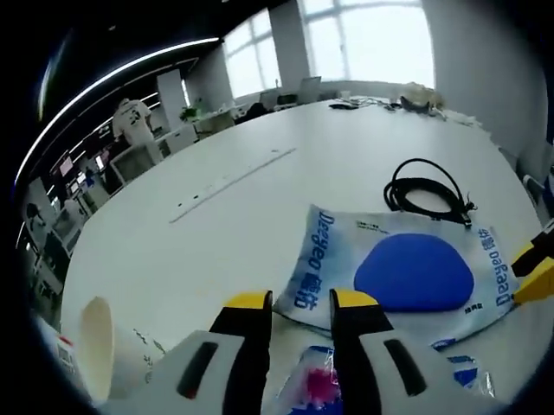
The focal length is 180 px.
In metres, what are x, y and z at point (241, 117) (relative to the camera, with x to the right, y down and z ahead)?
(-0.731, -1.288, 2.132)

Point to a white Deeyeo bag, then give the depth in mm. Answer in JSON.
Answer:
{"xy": [407, 272], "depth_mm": 118}

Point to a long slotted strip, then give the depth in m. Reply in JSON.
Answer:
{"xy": [228, 182], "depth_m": 0.312}

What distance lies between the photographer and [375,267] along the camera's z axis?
129 millimetres

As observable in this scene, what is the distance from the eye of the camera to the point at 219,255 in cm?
18.2

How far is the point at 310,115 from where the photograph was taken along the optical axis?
72.5cm

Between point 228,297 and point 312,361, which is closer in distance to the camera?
point 312,361

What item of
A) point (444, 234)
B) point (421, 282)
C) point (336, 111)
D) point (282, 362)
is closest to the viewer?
point (282, 362)

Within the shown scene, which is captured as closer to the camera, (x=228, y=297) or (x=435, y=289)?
(x=435, y=289)

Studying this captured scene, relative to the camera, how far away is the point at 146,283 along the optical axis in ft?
0.514

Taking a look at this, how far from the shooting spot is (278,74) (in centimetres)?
254.3

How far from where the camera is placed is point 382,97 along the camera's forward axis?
1719 mm

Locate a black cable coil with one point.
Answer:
[424,194]

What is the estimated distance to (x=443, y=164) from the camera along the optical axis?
0.877ft

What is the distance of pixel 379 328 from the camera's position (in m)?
0.065

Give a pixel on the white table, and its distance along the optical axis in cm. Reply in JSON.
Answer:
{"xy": [216, 216], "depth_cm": 23.8}

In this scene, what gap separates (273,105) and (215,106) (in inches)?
121.00

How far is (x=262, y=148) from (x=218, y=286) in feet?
1.198

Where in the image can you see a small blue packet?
(316, 385)

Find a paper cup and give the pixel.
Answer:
[95, 341]

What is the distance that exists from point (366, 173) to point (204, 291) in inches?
10.66

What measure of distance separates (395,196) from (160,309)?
0.956 ft

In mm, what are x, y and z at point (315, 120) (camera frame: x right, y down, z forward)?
(74, -344, 616)
